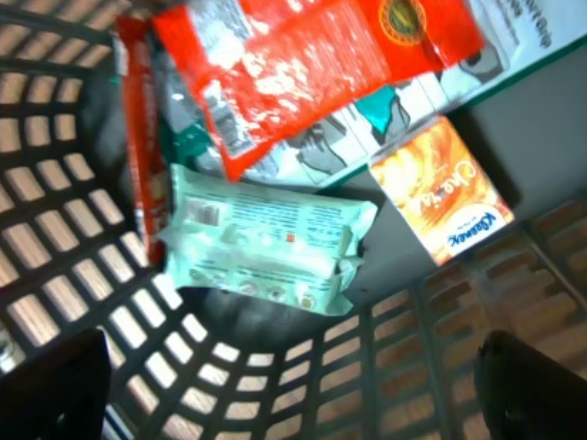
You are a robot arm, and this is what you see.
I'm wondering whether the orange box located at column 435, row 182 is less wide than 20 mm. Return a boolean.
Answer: False
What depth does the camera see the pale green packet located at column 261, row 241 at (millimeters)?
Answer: 288 mm.
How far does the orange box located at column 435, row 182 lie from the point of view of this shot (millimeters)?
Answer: 258 mm.
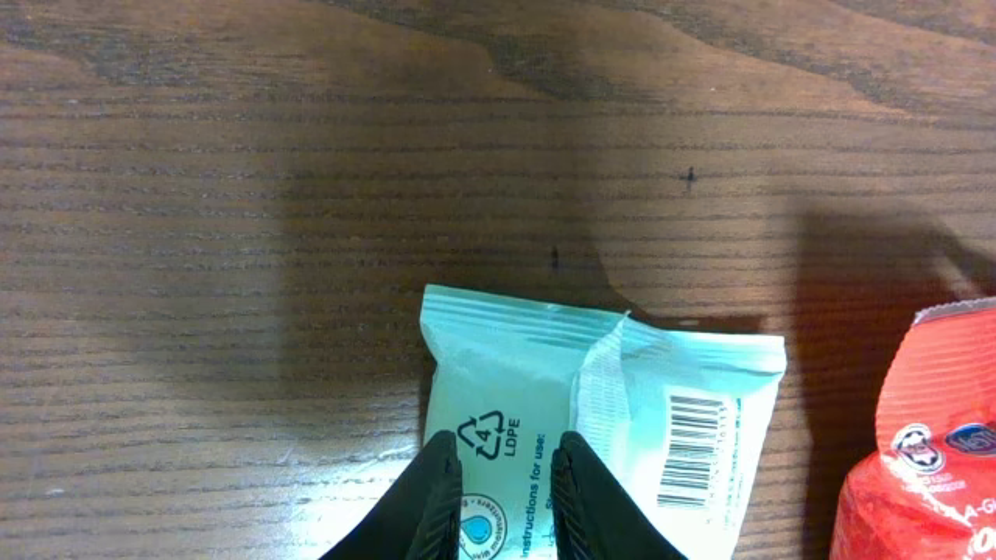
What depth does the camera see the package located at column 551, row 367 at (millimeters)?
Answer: 105 mm.
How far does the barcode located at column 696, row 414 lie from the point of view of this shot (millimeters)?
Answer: 110 mm.
